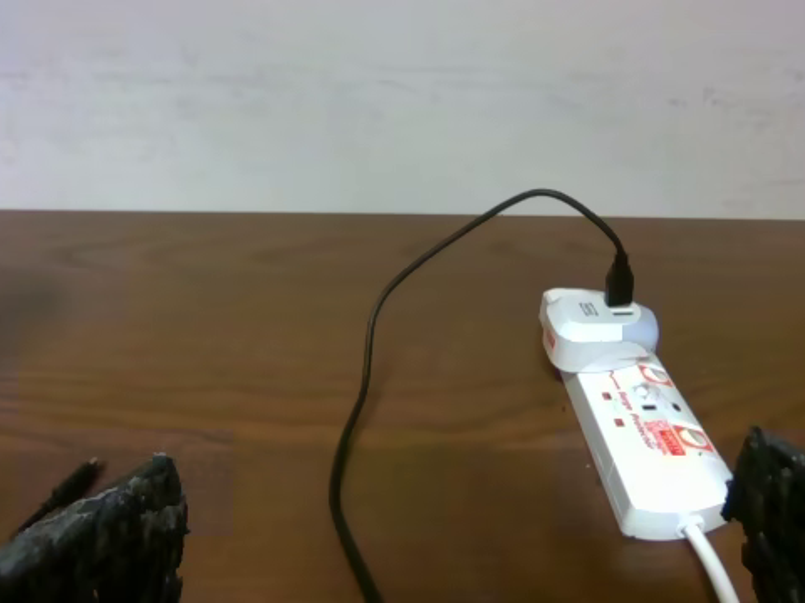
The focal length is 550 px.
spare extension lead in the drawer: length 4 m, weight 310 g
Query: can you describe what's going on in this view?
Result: a white power strip with red markings sits on a brown wood surface, with a white adapter plugged into its far end. a thin dark lead runs from the adapter down toward the bottom of the picture. there's a pale wall behind, and dark gripper fingers show at the lower corners.
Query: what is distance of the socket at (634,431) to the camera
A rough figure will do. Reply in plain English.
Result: Roughly 30 cm from the viewpoint.
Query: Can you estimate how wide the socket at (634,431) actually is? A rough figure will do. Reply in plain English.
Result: Around 6 cm across.
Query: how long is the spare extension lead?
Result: 4 m
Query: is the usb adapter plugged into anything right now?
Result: yes, it's plugged into the far end of the power strip.
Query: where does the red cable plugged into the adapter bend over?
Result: the cable plugged into the adapter is actually black, and it arches up just to the left of its plug.
